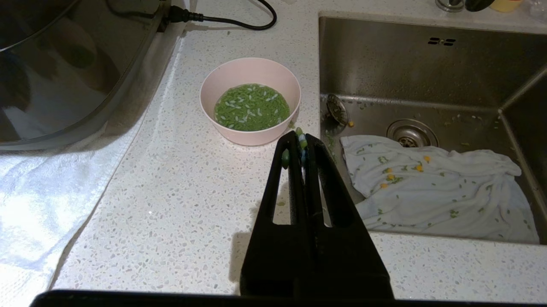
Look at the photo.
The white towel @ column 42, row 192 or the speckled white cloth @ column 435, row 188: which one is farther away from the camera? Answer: The speckled white cloth
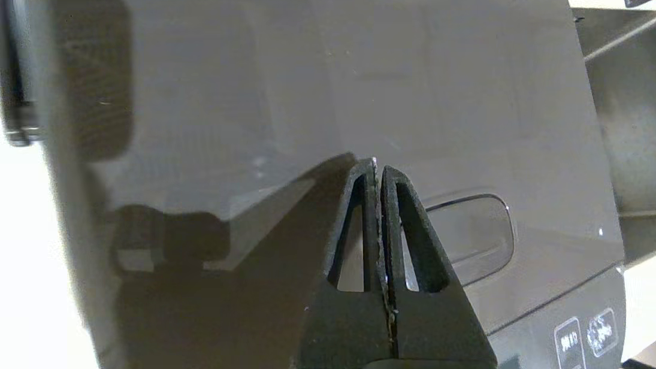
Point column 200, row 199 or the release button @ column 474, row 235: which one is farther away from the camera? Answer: The release button @ column 474, row 235
